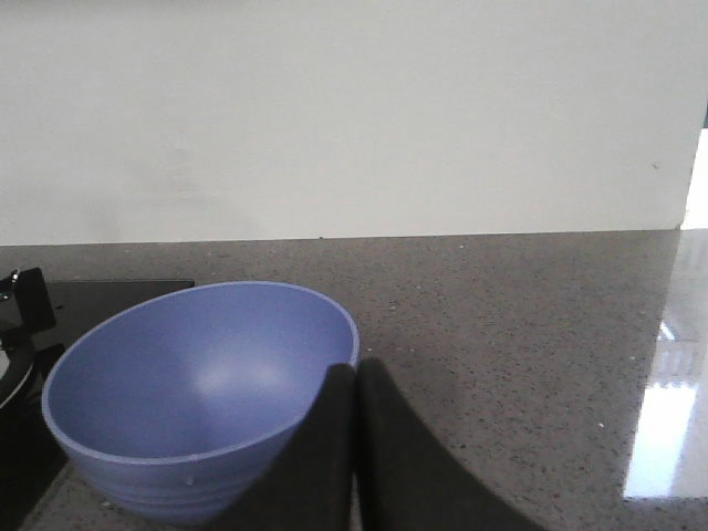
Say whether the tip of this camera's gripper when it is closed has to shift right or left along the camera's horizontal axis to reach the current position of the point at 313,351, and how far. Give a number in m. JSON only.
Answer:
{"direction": "left", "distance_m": 0.027}

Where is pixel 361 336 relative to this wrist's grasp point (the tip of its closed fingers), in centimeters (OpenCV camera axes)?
(0.2, 3.0, 29.0)

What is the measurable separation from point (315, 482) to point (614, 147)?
0.548 metres

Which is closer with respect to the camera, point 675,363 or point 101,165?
point 675,363

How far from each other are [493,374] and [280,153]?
31.9cm

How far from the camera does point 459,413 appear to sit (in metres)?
0.325

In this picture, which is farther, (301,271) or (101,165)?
(101,165)

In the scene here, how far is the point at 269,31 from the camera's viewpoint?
508 mm

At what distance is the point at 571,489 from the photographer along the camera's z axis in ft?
0.892

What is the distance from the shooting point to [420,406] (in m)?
0.332

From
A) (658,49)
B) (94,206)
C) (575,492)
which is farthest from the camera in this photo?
(94,206)

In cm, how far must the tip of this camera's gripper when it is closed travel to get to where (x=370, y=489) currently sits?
3.9

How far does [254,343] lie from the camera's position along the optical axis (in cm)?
33.8

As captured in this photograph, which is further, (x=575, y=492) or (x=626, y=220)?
(x=626, y=220)

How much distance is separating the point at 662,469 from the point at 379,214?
362 millimetres

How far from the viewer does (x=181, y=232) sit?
601 mm

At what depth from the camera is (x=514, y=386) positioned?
34.5 cm

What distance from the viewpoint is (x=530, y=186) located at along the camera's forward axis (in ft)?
1.832

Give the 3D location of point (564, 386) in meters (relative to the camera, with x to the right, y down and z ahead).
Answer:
(0.130, 0.084, 0.344)

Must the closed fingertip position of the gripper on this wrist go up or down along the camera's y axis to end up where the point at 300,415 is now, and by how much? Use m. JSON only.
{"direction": "down", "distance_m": 0.034}

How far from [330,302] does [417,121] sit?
0.287 metres

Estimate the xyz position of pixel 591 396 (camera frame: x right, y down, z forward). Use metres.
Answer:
(0.143, 0.087, 0.334)

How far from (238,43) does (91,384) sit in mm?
355

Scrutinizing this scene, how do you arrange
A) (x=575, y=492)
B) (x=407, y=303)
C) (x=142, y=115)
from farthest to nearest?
(x=142, y=115) > (x=407, y=303) > (x=575, y=492)

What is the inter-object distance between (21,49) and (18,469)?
0.413 meters

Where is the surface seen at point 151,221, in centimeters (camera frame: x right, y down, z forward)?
(-22.8, -3.5, 59.7)

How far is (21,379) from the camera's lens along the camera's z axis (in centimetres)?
36.0
